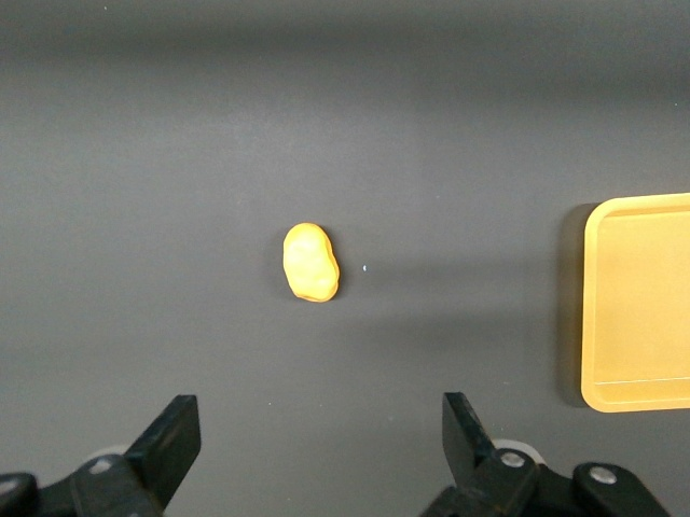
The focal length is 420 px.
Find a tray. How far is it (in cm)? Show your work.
Location: (636, 296)
Opposite edges: (635, 197), (635, 409)
Apparent size = 409 - 197 = 212 px
Actual size: about 26.2 cm
Distance from the camera = focal length * actual size / apparent size = 420 * 26.2 / 212 = 51.9 cm
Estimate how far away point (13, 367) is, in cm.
54.8
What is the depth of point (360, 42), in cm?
47.3
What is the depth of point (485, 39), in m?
0.470
